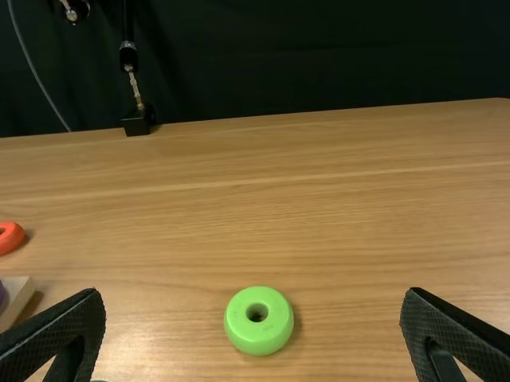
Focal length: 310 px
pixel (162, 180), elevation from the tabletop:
0 millimeters.
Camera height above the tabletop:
231 millimeters.
